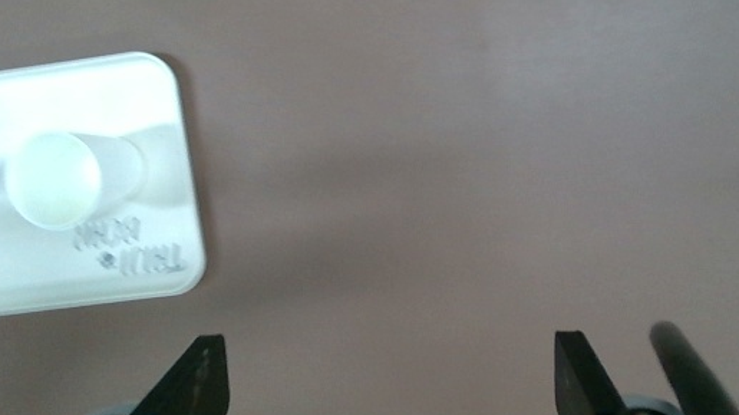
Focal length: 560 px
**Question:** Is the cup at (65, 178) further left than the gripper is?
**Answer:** yes

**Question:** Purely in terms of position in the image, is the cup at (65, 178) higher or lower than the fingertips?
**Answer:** higher

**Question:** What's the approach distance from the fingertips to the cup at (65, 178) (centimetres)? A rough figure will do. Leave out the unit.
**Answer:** 29

